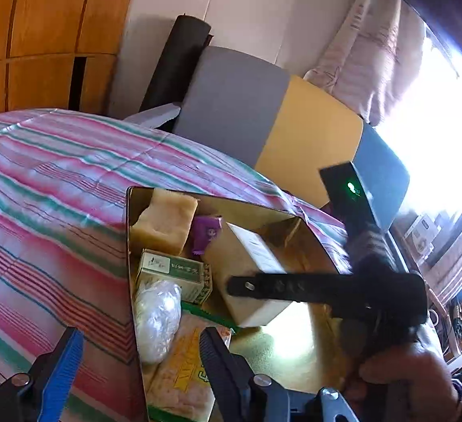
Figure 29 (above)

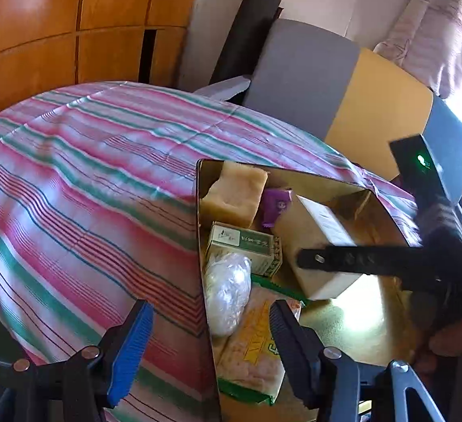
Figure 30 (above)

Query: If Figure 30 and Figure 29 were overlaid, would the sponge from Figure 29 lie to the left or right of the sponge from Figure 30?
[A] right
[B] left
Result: B
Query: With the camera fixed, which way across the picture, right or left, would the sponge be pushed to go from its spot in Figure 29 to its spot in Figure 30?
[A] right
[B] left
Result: A
